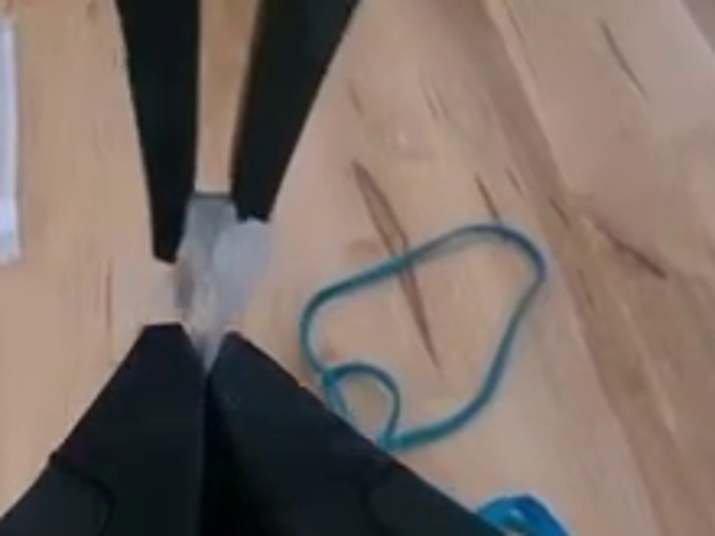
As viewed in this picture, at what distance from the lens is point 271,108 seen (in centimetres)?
15.8

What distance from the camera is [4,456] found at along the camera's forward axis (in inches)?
11.90

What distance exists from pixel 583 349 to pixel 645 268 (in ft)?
0.157

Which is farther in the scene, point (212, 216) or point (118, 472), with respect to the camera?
point (212, 216)

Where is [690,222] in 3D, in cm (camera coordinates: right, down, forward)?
(11.4, -1.7, 41.3)

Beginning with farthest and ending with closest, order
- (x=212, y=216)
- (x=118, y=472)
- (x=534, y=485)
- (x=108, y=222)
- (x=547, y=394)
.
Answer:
(x=108, y=222)
(x=547, y=394)
(x=534, y=485)
(x=212, y=216)
(x=118, y=472)

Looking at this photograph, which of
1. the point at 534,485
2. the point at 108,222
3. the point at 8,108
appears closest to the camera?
the point at 534,485

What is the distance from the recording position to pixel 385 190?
408mm

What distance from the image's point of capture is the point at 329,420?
8.6 cm

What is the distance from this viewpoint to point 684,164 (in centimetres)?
43.7

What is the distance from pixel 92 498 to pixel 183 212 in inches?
3.88

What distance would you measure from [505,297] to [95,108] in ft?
0.583

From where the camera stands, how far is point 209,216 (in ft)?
0.539

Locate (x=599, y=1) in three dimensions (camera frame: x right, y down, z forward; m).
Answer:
(0.108, -0.123, 0.517)

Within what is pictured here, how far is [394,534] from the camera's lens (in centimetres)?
6.7

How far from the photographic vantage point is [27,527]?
0.063 meters

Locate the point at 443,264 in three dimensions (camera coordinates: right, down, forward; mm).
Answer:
(27, -2, 383)

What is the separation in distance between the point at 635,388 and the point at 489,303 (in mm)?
50

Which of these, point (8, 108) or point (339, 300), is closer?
point (339, 300)

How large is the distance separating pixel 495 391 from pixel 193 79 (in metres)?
0.212

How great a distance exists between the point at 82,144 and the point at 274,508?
1.166 feet

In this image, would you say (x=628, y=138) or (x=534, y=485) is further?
(x=628, y=138)

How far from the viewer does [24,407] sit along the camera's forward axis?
315 mm
